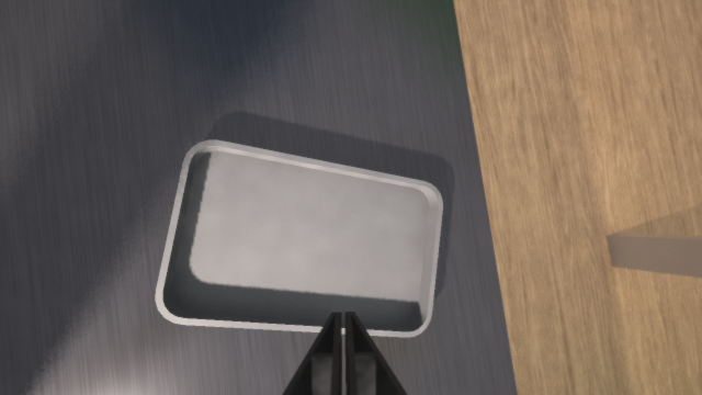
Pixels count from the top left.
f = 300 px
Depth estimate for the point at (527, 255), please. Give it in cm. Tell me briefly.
Looks like 132.0 centimeters.

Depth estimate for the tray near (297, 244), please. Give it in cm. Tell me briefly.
Looks like 25.1 centimeters.

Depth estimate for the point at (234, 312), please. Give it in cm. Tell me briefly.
Looks like 23.5 centimeters.

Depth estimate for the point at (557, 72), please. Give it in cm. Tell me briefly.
Looks like 145.2 centimeters.

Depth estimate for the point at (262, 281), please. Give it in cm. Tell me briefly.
Looks like 24.2 centimeters.

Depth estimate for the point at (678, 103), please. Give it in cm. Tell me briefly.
Looks like 166.4 centimeters.

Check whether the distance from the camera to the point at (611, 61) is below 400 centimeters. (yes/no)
yes

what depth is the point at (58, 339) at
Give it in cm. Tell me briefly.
Somewhere near 20.7 centimeters.

